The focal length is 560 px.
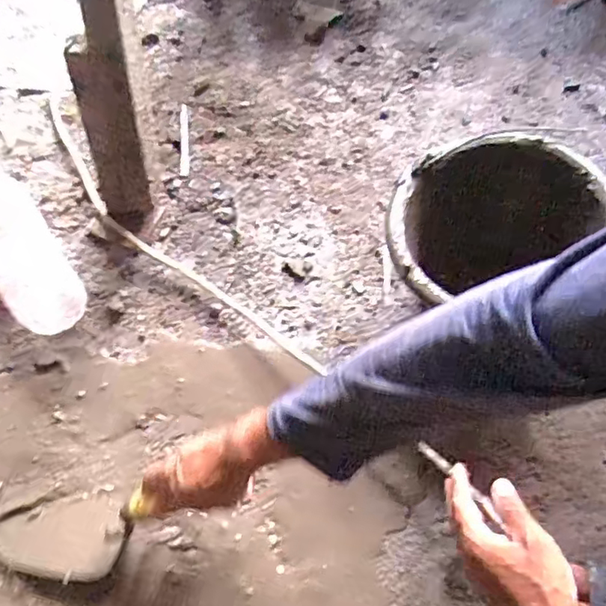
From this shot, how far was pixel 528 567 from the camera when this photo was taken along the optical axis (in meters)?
0.468

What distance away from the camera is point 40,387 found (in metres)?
0.737

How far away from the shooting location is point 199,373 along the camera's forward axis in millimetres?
734

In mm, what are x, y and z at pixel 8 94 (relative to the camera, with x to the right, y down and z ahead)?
(-508, -360, 965)

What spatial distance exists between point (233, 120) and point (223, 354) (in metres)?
0.405

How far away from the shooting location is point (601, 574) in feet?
1.853

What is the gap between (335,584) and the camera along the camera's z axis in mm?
622

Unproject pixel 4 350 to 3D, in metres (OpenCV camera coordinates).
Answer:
(-0.405, 0.064, 0.769)

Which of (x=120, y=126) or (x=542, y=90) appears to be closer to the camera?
(x=120, y=126)

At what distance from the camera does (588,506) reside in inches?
25.08

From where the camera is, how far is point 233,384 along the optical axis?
722mm

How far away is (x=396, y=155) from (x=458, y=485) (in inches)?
20.10

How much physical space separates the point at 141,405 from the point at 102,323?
131 mm

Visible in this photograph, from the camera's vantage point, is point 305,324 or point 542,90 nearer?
point 305,324

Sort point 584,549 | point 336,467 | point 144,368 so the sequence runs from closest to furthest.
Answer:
point 336,467
point 584,549
point 144,368

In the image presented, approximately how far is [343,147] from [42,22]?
63.5 cm

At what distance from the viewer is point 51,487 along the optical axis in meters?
0.684

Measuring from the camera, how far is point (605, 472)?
65.4cm

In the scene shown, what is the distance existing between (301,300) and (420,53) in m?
0.500

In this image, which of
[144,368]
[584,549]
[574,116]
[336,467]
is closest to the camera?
[336,467]

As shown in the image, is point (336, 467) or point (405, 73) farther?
point (405, 73)

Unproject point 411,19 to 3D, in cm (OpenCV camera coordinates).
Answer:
(19.2, -50.5, 98.7)

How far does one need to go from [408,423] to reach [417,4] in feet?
2.809
